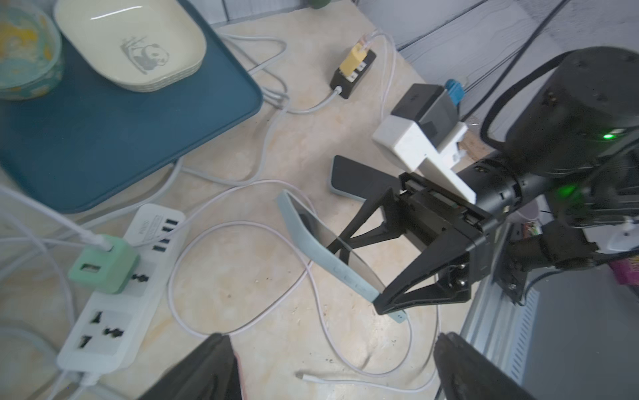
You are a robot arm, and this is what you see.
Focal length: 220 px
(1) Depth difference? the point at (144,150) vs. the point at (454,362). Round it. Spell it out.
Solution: Twenty-one centimetres.
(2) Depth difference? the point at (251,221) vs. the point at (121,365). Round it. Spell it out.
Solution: Eleven centimetres.
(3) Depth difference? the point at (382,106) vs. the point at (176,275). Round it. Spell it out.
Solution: Twenty-five centimetres.
